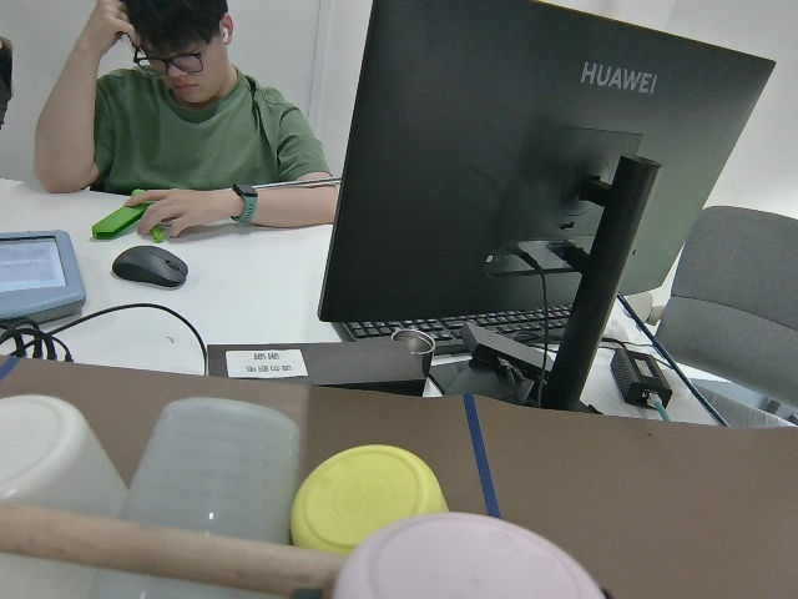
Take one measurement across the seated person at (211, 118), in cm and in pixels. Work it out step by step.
Physical size ~ 50.5 cm
Edges: (39, 118), (304, 118)
Apparent size = 304 - 39 = 265 px
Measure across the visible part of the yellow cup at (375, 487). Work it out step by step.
Physical size ~ 5.6 cm
Edges: (291, 523), (429, 466)
Apparent size = sqrt((429 - 291)**2 + (523 - 466)**2) = 149 px
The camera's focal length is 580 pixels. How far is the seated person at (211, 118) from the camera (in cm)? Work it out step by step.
Depth = focal length * physical size / apparent size = 580 * 50.5 / 265 = 110.5 cm
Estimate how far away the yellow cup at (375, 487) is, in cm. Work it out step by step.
Depth = focal length * physical size / apparent size = 580 * 5.6 / 149 = 21.8 cm
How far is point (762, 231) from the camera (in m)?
1.408
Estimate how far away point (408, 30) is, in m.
0.444
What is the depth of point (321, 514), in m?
0.209
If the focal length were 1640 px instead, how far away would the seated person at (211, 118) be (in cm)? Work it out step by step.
Depth = focal length * physical size / apparent size = 1640 * 50.5 / 265 = 312.5 cm
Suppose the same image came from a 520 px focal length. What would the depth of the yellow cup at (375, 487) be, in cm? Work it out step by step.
Depth = focal length * physical size / apparent size = 520 * 5.6 / 149 = 19.5 cm
